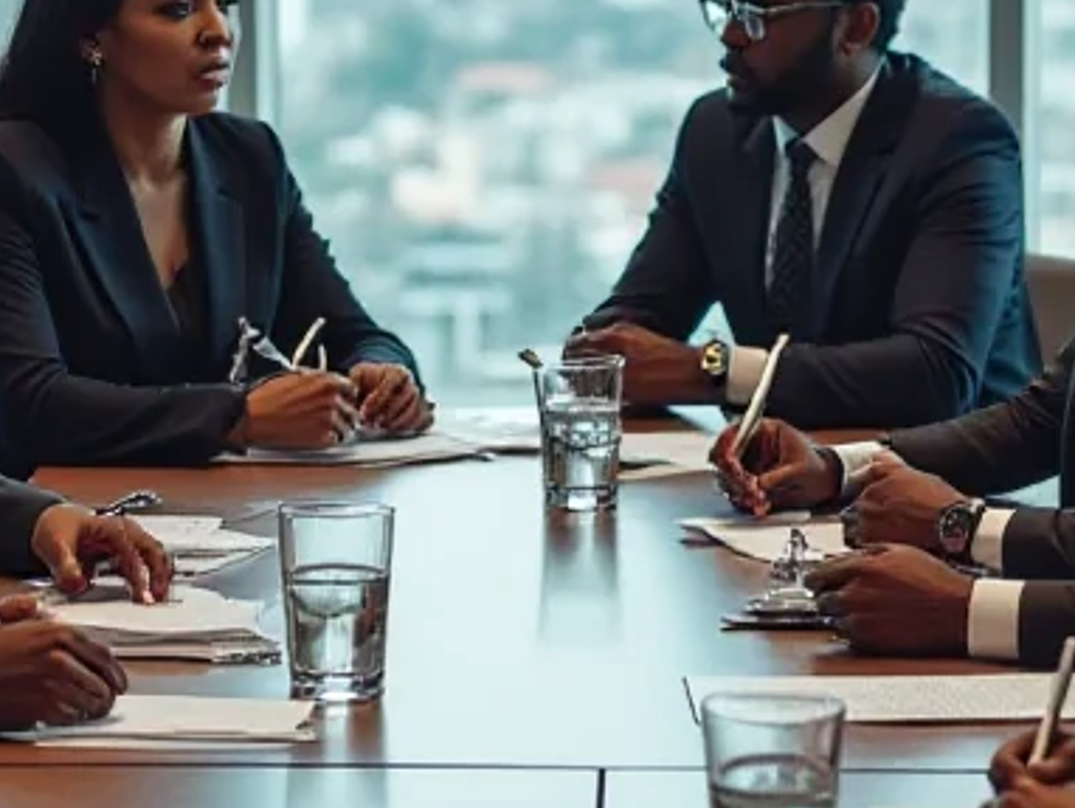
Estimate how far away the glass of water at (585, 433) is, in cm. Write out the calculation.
Edge pixels: (579, 357), (579, 512)
Actual size: about 18.7 cm
Size in pixels = 512 - 357 = 155 px
Focal length: about 3180 px
Depth = focal length * actual size / size in pixels = 3180 * 18.7 / 155 = 383.7 cm
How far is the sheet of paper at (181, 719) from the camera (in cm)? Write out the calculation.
Edge pixels: (11, 737), (315, 735)
Actual size: about 25.5 cm
Size in pixels = sqrt((315 - 11)^2 + (737 - 735)^2) = 304 px
Depth = focal length * actual size / size in pixels = 3180 * 25.5 / 304 = 266.7 cm
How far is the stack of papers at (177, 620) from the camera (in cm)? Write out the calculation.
Edge pixels: (51, 617), (265, 627)
Actual size: about 20.5 cm
Size in pixels = sqrt((265 - 51)^2 + (627 - 617)^2) = 214 px
Depth = focal length * actual size / size in pixels = 3180 * 20.5 / 214 = 304.6 cm
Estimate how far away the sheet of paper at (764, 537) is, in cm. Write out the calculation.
Edge pixels: (682, 529), (843, 534)
Actual size: about 18.1 cm
Size in pixels = sqrt((843 - 682)^2 + (534 - 529)^2) = 161 px
Depth = focal length * actual size / size in pixels = 3180 * 18.1 / 161 = 357.5 cm
